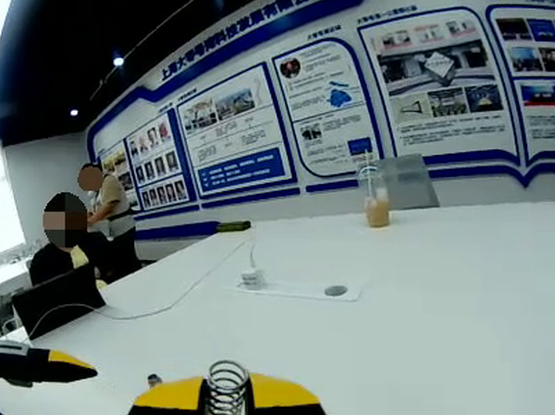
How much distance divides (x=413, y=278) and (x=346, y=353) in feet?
0.73

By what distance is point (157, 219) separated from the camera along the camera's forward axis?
3615 millimetres

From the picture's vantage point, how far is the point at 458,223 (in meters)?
0.69

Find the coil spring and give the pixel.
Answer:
(223, 403)

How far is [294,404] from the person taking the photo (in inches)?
2.99

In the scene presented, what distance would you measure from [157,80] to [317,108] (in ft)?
6.55

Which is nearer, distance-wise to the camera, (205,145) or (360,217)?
(360,217)

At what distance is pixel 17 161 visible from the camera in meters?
3.18

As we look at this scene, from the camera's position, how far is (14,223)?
3.07 meters

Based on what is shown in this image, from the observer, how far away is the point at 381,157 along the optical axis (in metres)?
2.04

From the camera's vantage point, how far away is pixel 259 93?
238.8 cm

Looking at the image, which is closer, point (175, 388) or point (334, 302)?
point (175, 388)

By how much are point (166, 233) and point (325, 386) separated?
364.6 cm

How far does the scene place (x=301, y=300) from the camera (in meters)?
0.48

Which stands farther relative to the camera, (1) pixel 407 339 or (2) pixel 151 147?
(2) pixel 151 147

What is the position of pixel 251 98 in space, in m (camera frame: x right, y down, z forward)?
(-0.204, -0.964, 2.446)

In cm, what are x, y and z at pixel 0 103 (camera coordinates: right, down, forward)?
(-361.4, -162.2, 241.3)

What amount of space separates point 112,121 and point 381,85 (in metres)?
3.58
